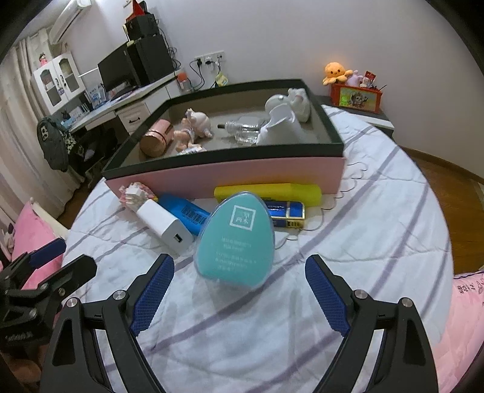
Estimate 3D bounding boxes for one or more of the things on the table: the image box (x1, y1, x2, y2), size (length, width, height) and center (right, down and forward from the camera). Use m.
1. teal egg-shaped container: [195, 192, 275, 289]; [0.063, 0.048, 0.042]; [-0.001, 0.035, 0.133] m
2. white usb charger: [136, 199, 194, 254]; [0.049, 0.022, 0.033]; [-0.071, 0.028, 0.162] m

